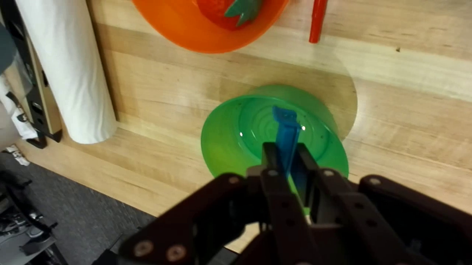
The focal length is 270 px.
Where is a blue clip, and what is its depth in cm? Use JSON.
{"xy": [287, 128], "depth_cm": 14.9}
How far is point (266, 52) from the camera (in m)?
0.222
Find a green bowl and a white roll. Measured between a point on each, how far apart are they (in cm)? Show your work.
Green bowl: pixel (226, 136), depth ~ 26.7 cm
White roll: pixel (70, 73), depth ~ 28.2 cm
Offset across the image ~ 17.6 cm
Depth offset = 28.2 - 26.7 = 1.5 cm
Total distance = sqrt(offset across the image**2 + depth offset**2) = sqrt(17.6**2 + 1.5**2) = 17.7 cm
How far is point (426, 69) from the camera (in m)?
0.183
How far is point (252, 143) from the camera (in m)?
0.278
